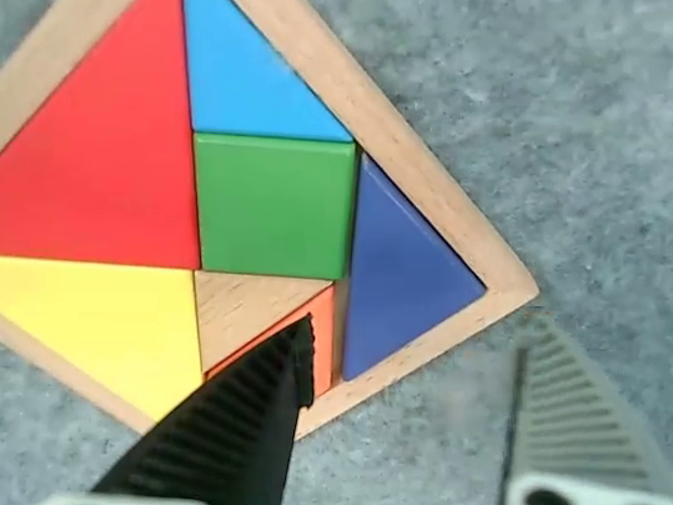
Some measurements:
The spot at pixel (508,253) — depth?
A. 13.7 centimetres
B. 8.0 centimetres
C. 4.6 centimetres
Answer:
A
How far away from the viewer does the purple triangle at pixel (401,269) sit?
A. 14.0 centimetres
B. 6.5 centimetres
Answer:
A
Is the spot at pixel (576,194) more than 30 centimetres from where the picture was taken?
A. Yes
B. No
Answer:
B
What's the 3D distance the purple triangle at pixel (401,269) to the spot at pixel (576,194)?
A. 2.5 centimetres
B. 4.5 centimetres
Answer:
B
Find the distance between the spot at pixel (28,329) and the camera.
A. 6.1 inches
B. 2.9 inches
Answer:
A
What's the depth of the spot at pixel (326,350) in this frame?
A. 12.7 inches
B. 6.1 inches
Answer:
B
